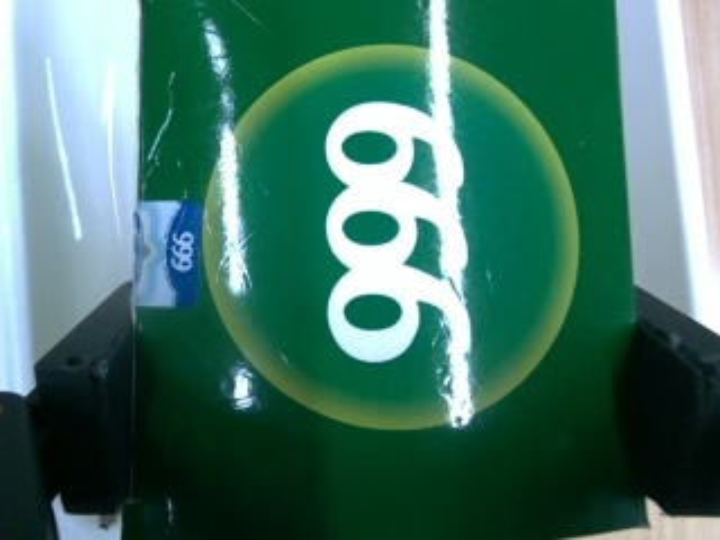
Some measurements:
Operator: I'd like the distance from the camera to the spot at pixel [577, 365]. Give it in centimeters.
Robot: Close to 8.0 centimeters.
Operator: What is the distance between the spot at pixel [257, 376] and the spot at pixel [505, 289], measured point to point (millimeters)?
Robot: roughly 41 millimeters
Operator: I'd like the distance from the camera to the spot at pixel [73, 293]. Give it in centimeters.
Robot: Somewhere near 21.4 centimeters.
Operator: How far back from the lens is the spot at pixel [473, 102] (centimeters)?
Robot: Looks like 8.0 centimeters.
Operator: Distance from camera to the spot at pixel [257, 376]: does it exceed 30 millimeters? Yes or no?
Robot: yes
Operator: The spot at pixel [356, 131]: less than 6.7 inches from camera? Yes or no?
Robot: yes
